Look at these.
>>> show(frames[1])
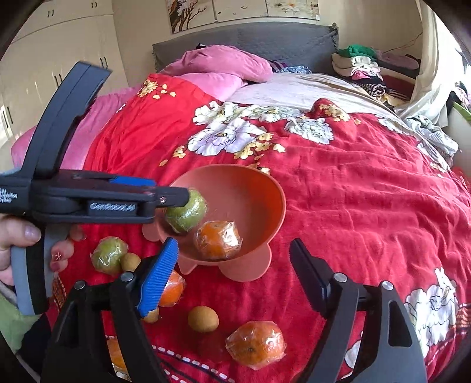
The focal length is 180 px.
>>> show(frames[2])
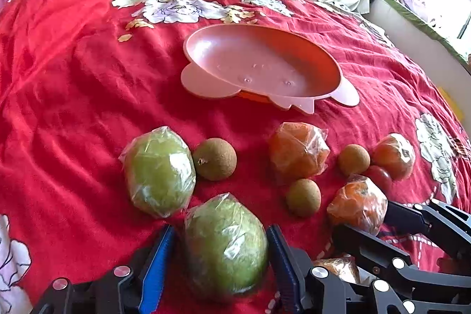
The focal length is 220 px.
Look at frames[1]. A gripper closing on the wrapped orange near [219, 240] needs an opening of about 0.044 metres.
